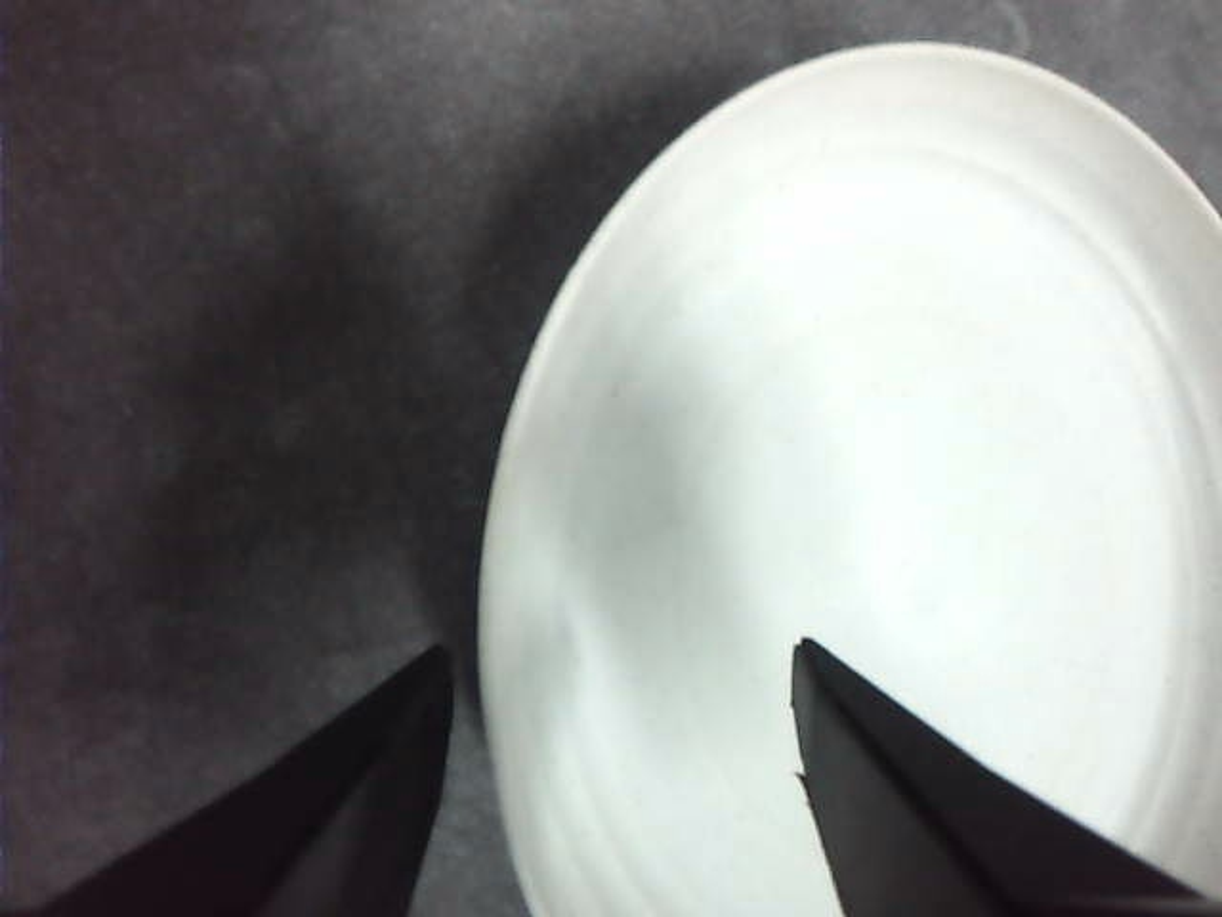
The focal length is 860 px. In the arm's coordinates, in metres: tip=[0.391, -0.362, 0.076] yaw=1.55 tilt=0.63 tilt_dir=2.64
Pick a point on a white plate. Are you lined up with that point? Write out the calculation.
White plate: pixel (871, 386)
Where the gripper would land, going straight down: (570, 660)
Error right in the picture ~ 0.070 m
Error up in the picture ~ 0.057 m
Picture right, in the arm's axes = (cos(yaw), sin(yaw)) = (cos(1.55), sin(1.55)) = (0.021, 1.000)
Picture up, in the arm's axes = (-sin(yaw), cos(yaw)) = (-1.000, 0.021)
Move = error right * picture right + error up * picture up = 0.070 * (0.021, 1.000) + 0.057 * (-1.000, 0.021) = (-0.056, 0.071) m
Goal = tip + move = (0.391, -0.362) + (-0.056, 0.071) = (0.335, -0.291) m
Distance to move = sqrt((-0.056)**2 + 0.071**2) = 0.090 m
Lined up (within 0.02 m)? 0.090 >= 0.02, so no
